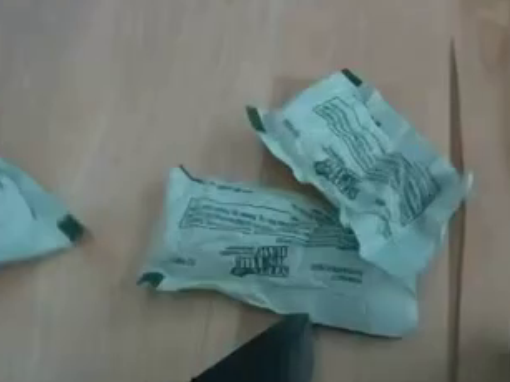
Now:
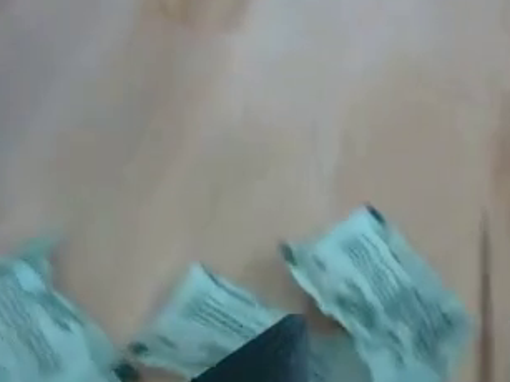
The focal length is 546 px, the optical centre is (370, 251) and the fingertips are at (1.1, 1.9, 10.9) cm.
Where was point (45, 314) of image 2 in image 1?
out of view
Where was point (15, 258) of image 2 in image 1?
out of view
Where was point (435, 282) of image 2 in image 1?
[422, 147]
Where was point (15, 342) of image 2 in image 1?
out of view
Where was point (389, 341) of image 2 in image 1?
[373, 207]
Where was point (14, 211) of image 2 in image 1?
out of view
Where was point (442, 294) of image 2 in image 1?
[430, 158]
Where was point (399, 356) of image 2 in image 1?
[385, 221]
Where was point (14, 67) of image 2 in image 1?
out of view
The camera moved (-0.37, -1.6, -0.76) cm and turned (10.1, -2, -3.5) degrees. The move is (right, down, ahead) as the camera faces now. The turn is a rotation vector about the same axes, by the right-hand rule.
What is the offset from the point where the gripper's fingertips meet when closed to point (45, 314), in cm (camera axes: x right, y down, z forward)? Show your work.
In image 1: out of view, so can't triangulate
Estimated depth ~ 12.3 cm
Right of the camera = (x - centre x) * depth / focal length = (45 - 370) * 12.3 / 546 = -7.3 cm
Down from the camera = (y - centre y) * depth / focal length = (314 - 251) * 12.3 / 546 = 1.4 cm
Offset = (right, down, depth) - fingertips = (-7.3, 1.4, 12.3) - (1.1, 1.9, 10.9) = (-8.4, -0.5, 1.4) cm
Would the fingertips close on that exact spot? no
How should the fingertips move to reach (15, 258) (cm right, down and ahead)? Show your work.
In image 1: out of view, so can't triangulate
Estimated depth ~ 12.8 cm
Right of the camera = (x - centre x) * depth / focal length = (15 - 370) * 12.8 / 546 = -8.3 cm
Down from the camera = (y - centre y) * depth / focal length = (258 - 251) * 12.8 / 546 = 0.2 cm
Offset = (right, down, depth) - fingertips = (-8.3, 0.2, 12.8) - (1.1, 1.9, 10.9) = (-9.4, -1.7, 1.9) cm
Would the fingertips close on that exact spot? no
